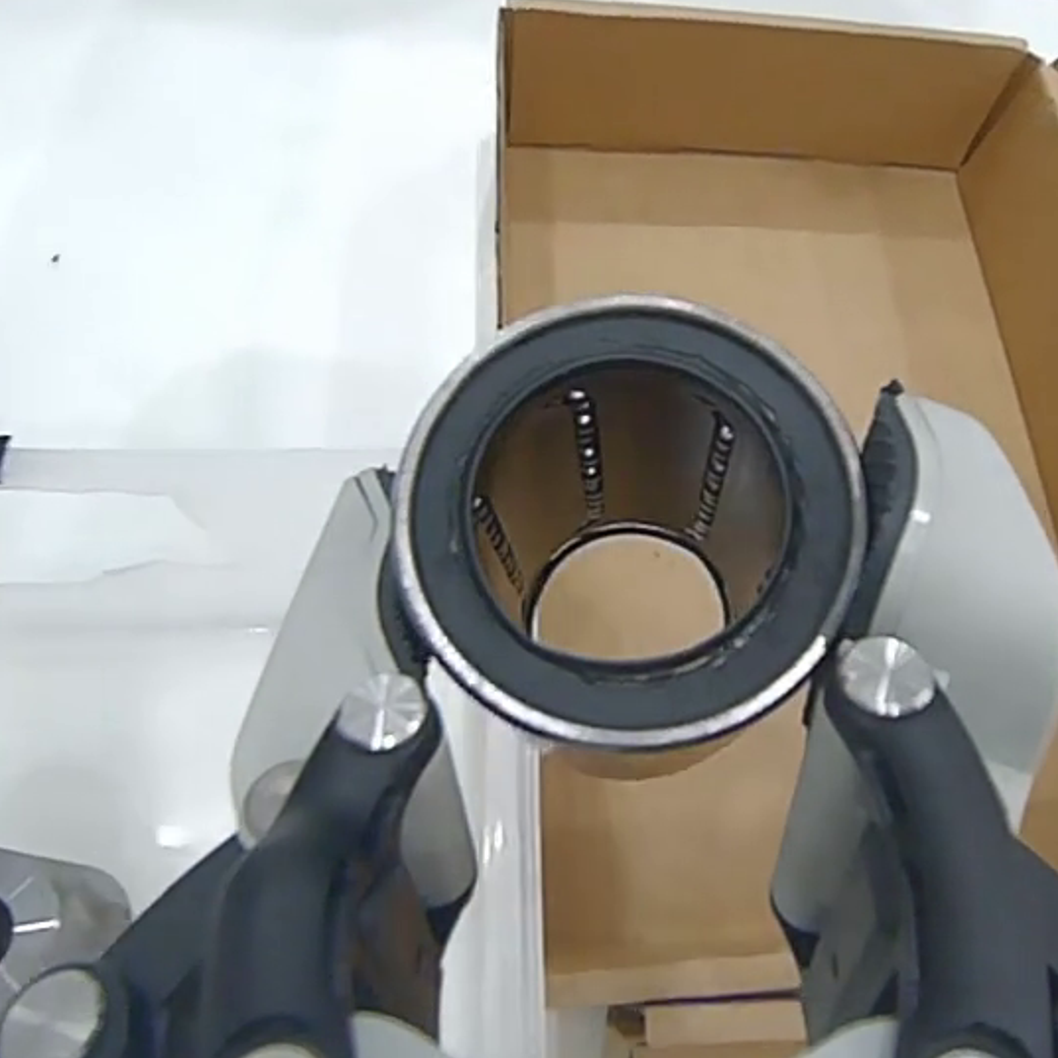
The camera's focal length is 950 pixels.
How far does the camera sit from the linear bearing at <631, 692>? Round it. 0.10 metres
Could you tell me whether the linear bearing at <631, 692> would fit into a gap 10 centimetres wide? yep
